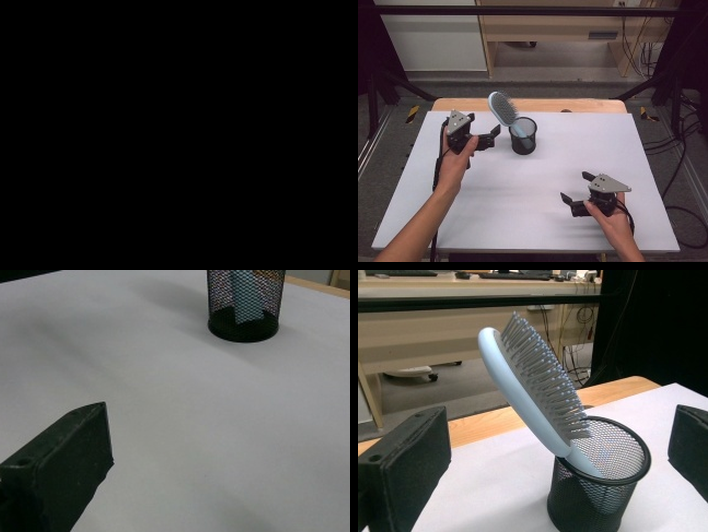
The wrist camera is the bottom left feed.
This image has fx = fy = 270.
Prompt: need distance the brush handle seen at (x=243, y=285) to the surface at (x=144, y=383)
Answer in a sentence.
Response: The actual distance between the brush handle seen at (x=243, y=285) and the surface at (x=144, y=383) is close to 13.0 centimeters.

Prompt: Checking: how far is the brush handle seen at (x=243, y=285) from my camera right now? Answer in a sentence.
Response: Measured from the camera, the brush handle seen at (x=243, y=285) is 24.3 centimeters away.

Prompt: distance camera the surface at (x=144, y=383)
Answer in a sentence.
Response: The z-distance from the camera to the surface at (x=144, y=383) is 24.3 centimeters.

Prompt: When you look at this photo, can you tell me which of the two, the surface at (x=313, y=478) or the surface at (x=191, y=440), is positioned farther away from the camera that took it? Answer in a sentence.
Response: Of the pair the surface at (x=313, y=478) and the surface at (x=191, y=440), the one farther out is the surface at (x=191, y=440).

Prompt: What's the distance from my viewpoint to the surface at (x=93, y=279)? Answer in a sentence.
Response: The surface at (x=93, y=279) sits 47.3 centimeters from the camera.

Prompt: How far does the camera sit from the surface at (x=152, y=369)? Answer in a sentence.
Response: From the lens, the surface at (x=152, y=369) is about 25.9 centimeters away.

Prompt: Report the point-to-point distance between the surface at (x=100, y=343) and the surface at (x=258, y=470). Answer in a sentence.
Response: As the crow flies, the surface at (x=100, y=343) to the surface at (x=258, y=470) is 22.0 centimeters.

